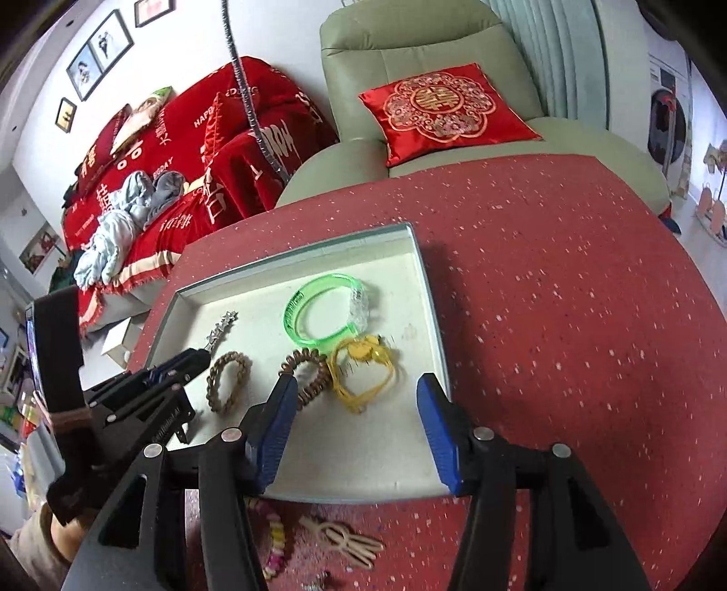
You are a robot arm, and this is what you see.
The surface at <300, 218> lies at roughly 372 millimetres from the camera.
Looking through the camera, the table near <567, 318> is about 171 millimetres away.
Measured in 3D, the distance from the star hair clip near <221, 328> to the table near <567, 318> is 319 millimetres.
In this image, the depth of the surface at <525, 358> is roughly 167 millimetres.
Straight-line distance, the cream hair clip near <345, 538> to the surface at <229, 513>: 123 millimetres.
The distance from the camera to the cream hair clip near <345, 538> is 128 millimetres.
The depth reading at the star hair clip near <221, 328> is 269 millimetres.
